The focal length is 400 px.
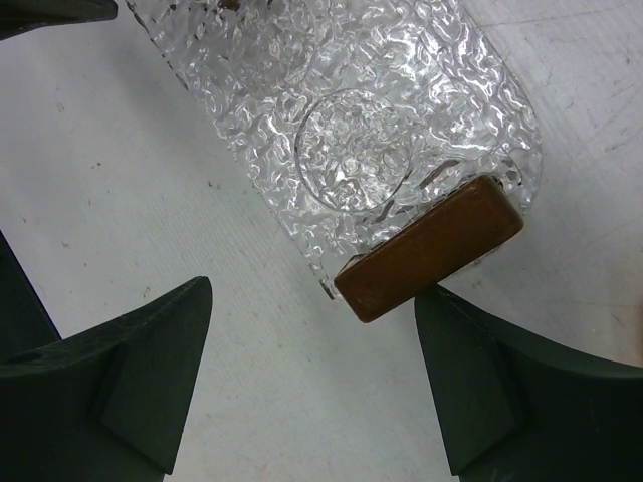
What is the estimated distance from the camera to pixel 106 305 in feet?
0.999

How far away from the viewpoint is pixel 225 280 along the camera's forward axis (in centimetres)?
25.2

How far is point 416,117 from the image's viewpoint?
187 millimetres

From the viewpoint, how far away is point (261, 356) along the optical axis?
25.2 cm

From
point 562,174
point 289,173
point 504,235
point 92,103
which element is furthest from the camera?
point 92,103

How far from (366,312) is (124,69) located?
0.770 feet

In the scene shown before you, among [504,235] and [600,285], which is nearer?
[504,235]

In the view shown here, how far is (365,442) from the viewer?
0.232 meters

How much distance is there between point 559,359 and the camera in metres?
0.074

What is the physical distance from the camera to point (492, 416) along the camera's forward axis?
0.277 ft

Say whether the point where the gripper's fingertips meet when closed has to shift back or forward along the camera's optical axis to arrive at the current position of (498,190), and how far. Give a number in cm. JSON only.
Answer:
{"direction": "back", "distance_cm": 4.3}

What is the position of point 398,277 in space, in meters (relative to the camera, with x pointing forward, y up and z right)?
(0.116, -0.011, 0.023)

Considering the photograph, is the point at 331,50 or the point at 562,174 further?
the point at 331,50

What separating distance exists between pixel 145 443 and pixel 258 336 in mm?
158

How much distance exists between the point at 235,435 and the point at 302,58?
0.246 meters

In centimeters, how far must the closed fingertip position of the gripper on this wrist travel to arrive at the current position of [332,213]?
7.3

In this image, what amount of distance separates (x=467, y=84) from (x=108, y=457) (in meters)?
0.185

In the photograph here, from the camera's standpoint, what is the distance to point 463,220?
0.107 m

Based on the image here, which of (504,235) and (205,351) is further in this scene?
(205,351)

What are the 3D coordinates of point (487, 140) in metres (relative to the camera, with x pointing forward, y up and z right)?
(0.177, 0.045, 0.076)

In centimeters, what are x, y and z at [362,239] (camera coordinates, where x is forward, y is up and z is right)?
(20.8, 0.0, 2.2)

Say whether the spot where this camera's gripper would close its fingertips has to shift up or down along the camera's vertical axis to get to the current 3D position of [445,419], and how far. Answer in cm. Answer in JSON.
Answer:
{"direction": "down", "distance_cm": 3.4}

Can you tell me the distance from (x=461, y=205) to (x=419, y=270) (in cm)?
2.2

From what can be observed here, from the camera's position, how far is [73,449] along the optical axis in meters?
0.067

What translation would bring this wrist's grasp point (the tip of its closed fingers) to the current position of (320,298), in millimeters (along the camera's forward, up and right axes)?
(77, -15, 4)

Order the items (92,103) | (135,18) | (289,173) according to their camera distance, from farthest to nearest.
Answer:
(92,103) → (135,18) → (289,173)

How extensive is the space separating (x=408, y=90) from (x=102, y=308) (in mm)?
273
